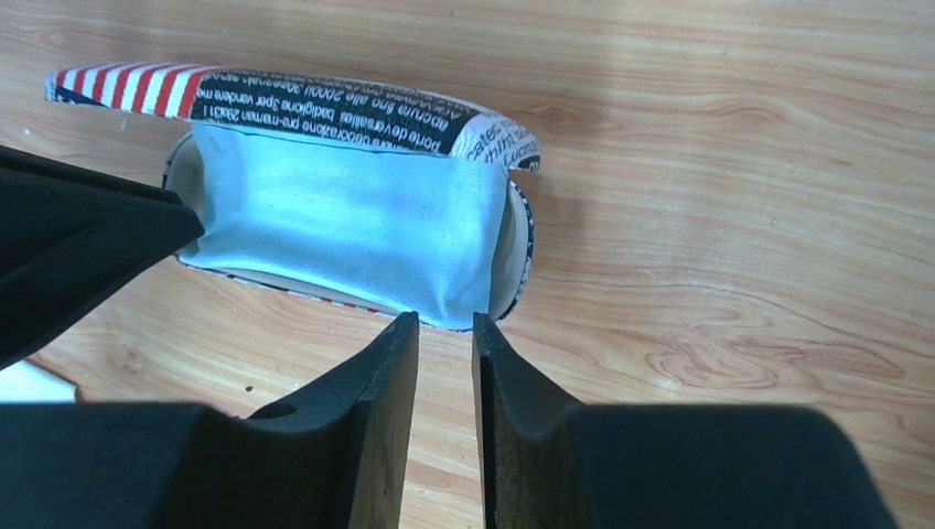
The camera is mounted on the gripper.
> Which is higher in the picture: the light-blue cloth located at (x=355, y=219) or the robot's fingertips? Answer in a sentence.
The light-blue cloth located at (x=355, y=219) is higher in the picture.
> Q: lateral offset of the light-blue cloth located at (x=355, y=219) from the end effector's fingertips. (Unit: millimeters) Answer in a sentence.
The off-center distance of the light-blue cloth located at (x=355, y=219) from the gripper centerline is 35 millimeters left.
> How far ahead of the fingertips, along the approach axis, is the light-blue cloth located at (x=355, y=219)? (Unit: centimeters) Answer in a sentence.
The fingertips would draw level with the light-blue cloth located at (x=355, y=219) after a forward move of 4.9 centimeters.
